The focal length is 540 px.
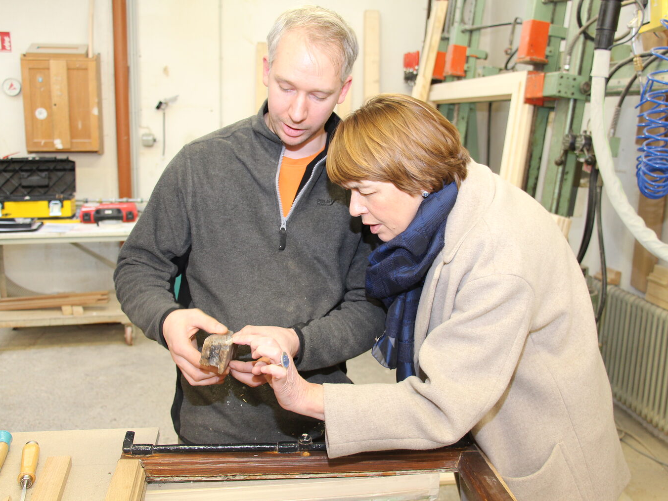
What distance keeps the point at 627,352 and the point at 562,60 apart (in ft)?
5.00

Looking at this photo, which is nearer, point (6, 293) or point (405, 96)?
point (405, 96)

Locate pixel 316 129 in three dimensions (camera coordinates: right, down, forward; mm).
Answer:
(-40, -274, 1211)

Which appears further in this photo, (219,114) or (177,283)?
(219,114)

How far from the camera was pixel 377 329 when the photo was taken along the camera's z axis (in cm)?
130

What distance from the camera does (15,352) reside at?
11.4 ft

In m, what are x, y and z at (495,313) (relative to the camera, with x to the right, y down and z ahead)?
(0.27, 0.10, 0.87)

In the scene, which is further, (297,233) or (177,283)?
(177,283)

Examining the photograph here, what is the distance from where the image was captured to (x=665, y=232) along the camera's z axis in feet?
8.64

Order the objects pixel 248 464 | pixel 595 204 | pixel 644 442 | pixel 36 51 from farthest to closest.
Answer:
pixel 36 51, pixel 644 442, pixel 595 204, pixel 248 464

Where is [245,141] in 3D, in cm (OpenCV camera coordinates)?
(-20, -25, 123)

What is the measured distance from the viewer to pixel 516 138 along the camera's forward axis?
2666 mm

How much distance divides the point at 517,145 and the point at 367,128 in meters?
1.89

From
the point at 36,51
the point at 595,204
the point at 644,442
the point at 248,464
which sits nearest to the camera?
the point at 248,464

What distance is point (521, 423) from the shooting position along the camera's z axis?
103cm

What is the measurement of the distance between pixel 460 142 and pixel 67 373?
3013 mm

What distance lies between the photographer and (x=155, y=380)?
3.22m

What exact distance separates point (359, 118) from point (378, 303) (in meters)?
0.48

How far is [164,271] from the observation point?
1.25 m

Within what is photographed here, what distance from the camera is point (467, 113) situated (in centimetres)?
368

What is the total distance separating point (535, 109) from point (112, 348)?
2969 millimetres

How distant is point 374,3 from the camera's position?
4110 mm

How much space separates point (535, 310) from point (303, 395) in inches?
17.2
